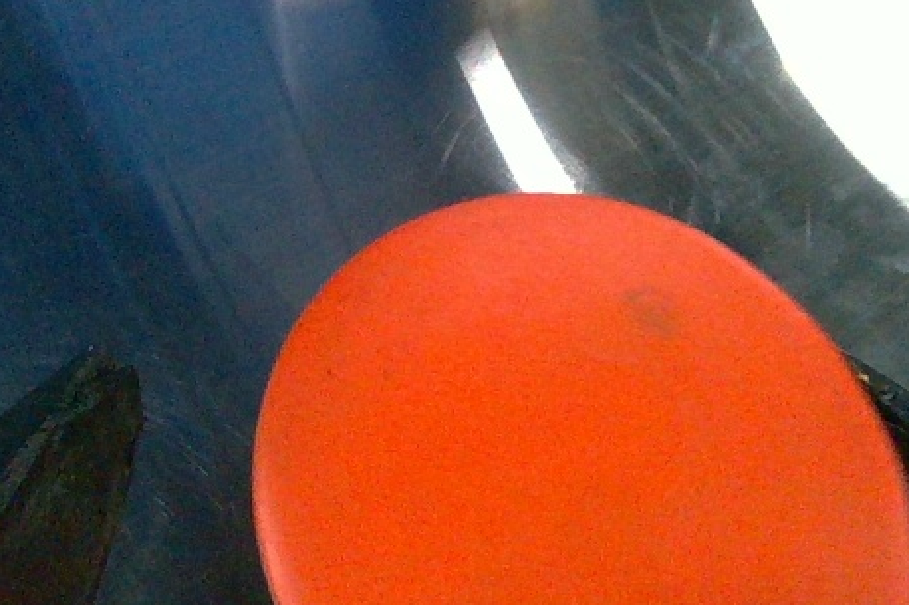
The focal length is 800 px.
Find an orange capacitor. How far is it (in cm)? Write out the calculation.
Position in the image: (586, 431)
Opposite edges: (259, 426), (884, 426)
Size in the image = 884 − 259 = 625 px
Physical size ≈ 5.4 cm
Distance = focal length × physical size ÷ size in the image = 800 × 5.4 ÷ 625 = 6.9 cm
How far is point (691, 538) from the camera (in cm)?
6.2
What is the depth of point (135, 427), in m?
0.10
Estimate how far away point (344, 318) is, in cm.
7.4
